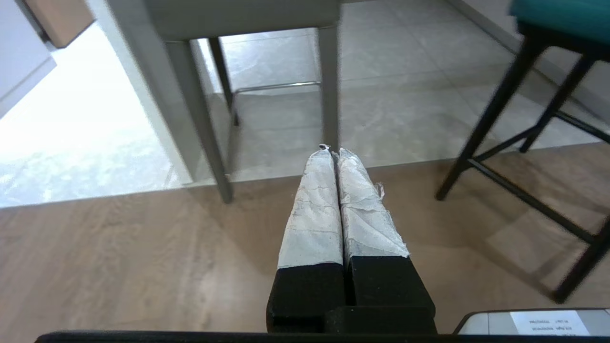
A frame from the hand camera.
**How far does the camera sit from the surface at (436,43)?**
roughly 168.7 centimeters

**I need to know which is nearer the camera, the surface at (397,216) or the surface at (91,188).**
the surface at (397,216)

**Not the pixel distance, the real one: how far is the surface at (397,216) from the surface at (521,224)?**
roughly 34.8 centimeters

